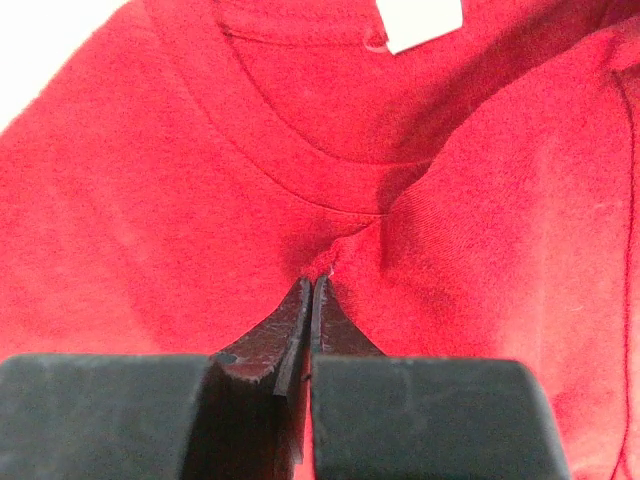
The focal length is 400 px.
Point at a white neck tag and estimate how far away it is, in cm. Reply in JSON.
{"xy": [414, 22], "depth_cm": 13.1}
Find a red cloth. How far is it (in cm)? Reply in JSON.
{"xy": [223, 149], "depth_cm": 14.2}
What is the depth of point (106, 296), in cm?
15.6
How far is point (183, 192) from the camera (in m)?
0.146
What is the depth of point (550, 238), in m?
0.149
